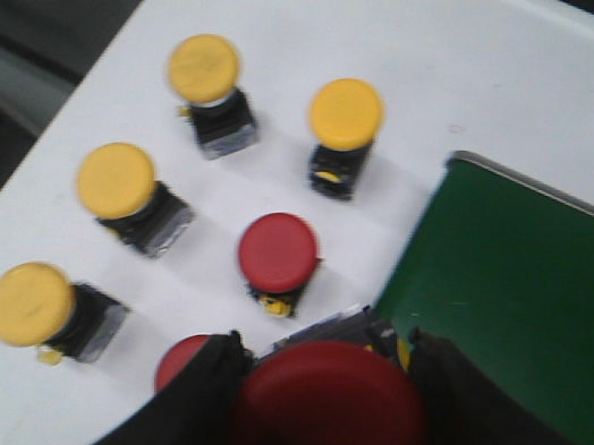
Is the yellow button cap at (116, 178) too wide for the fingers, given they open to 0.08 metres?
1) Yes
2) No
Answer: 2
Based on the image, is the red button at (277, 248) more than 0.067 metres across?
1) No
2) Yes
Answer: 1
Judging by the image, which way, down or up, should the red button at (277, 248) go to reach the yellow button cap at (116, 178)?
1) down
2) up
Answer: 2
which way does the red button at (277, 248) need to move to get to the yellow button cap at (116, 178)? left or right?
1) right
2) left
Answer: 2
